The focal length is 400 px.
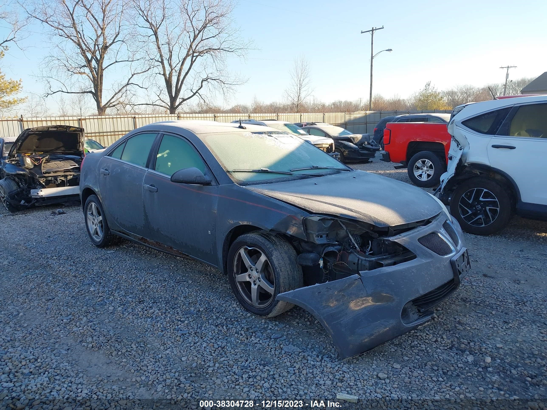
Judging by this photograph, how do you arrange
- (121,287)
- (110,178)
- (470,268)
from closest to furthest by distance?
(470,268) < (121,287) < (110,178)

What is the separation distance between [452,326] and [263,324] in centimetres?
155

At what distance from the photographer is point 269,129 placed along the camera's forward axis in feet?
16.3

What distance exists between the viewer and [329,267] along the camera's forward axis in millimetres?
3125

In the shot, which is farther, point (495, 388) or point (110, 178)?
point (110, 178)

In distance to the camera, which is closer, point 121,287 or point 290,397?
point 290,397

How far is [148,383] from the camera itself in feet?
8.66

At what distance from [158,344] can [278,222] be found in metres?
1.34

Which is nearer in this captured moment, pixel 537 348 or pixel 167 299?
pixel 537 348

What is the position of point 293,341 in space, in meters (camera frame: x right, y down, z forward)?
(0.16, 1.06, 3.12)

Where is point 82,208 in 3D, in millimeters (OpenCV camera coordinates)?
(-2784, 57, 5859)

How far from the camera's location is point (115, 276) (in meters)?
4.56

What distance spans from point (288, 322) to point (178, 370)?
1014mm

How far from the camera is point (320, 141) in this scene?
13.3 meters

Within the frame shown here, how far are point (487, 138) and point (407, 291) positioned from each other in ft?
12.8

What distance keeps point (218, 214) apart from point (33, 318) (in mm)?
1894

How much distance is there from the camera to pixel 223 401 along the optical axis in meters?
2.46

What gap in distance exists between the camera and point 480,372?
2672mm

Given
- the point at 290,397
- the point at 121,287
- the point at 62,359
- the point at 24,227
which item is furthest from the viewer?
the point at 24,227

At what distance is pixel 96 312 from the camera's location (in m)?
3.70

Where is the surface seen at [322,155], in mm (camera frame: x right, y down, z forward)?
(578, -586, 4719)

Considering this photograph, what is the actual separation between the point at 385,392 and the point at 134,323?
2138 millimetres

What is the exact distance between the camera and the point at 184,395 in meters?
2.52
